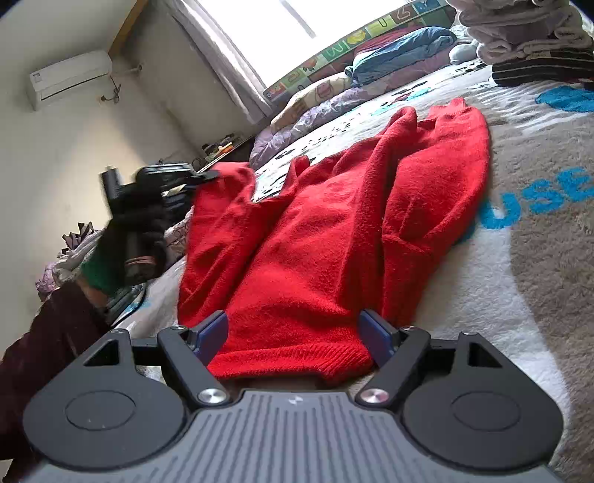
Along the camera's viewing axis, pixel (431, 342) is 8.1 cm out.
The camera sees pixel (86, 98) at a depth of 152.5 cm.
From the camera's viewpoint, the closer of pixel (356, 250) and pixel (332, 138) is pixel (356, 250).
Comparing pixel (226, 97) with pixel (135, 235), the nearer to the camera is pixel (135, 235).
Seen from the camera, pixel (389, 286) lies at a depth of 13.0 cm.
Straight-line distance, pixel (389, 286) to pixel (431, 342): 5.0 cm.
